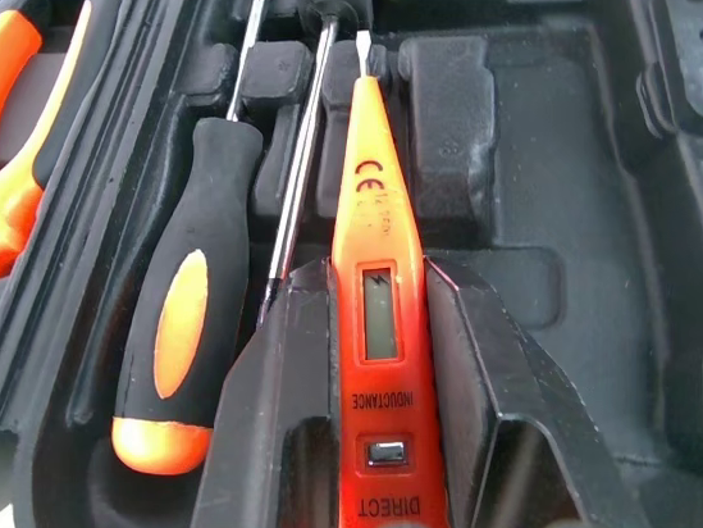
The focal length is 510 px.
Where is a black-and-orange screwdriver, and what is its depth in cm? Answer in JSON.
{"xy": [190, 312], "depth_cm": 10.5}
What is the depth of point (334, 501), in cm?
6.4
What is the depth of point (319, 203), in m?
0.12
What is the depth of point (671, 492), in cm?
9.3
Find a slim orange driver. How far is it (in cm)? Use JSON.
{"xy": [369, 158], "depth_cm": 9.9}
